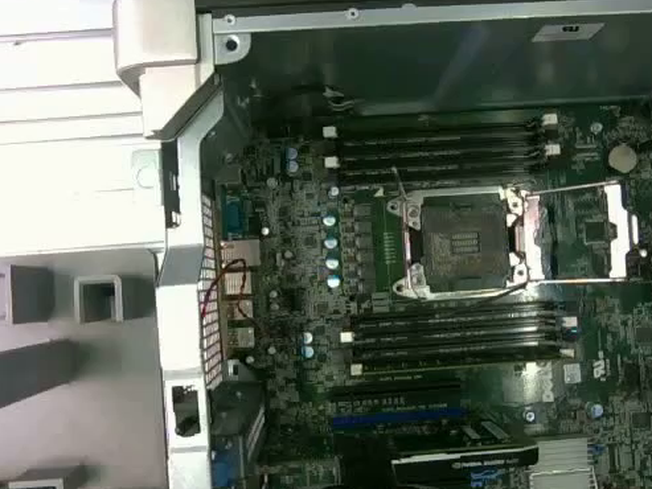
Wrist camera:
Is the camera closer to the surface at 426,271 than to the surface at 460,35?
no

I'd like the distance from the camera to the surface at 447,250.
357 mm

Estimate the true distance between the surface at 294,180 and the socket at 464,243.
125 mm

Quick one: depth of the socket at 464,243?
358 mm

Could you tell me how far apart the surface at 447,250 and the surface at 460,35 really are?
158 mm

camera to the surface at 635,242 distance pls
350 mm

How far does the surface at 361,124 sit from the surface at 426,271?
110 mm

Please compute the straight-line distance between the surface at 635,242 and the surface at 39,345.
400 mm

